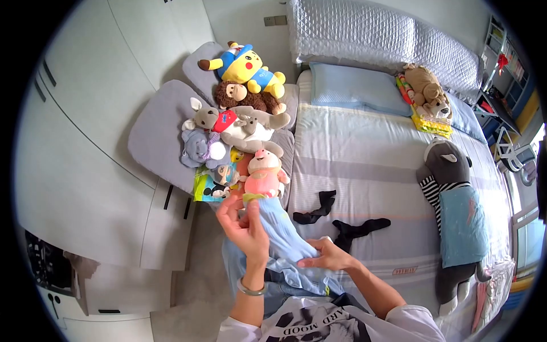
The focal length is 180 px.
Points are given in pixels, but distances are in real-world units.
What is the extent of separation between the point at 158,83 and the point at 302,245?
977mm

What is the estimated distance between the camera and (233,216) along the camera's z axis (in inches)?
11.87

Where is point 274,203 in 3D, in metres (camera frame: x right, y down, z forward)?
(-0.016, 0.044, 0.327)

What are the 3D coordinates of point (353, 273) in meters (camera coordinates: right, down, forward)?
(0.161, 0.214, 0.339)

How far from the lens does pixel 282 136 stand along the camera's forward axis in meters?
0.839

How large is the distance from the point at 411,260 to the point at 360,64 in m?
1.273

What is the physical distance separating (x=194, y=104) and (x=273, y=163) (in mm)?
381

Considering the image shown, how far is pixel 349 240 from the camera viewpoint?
0.612 m

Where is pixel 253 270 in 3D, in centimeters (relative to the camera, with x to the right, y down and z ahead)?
(-5.8, 17.5, 30.7)

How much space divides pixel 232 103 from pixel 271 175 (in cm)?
44.3

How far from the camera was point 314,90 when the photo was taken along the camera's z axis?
95.2cm

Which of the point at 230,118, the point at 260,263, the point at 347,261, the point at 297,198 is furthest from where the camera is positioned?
the point at 297,198

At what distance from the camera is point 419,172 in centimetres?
70.5

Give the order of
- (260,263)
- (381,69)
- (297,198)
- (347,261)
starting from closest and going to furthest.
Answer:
1. (260,263)
2. (347,261)
3. (297,198)
4. (381,69)

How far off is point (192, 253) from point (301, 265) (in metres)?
0.989

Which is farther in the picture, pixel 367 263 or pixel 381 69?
pixel 381 69

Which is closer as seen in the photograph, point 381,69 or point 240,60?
point 240,60

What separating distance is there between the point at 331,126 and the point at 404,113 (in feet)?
1.810

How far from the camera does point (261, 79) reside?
33.05 inches

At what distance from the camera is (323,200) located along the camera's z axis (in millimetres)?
694

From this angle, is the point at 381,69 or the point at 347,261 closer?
the point at 347,261

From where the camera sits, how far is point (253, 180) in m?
0.640

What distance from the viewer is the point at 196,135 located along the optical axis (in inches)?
23.40
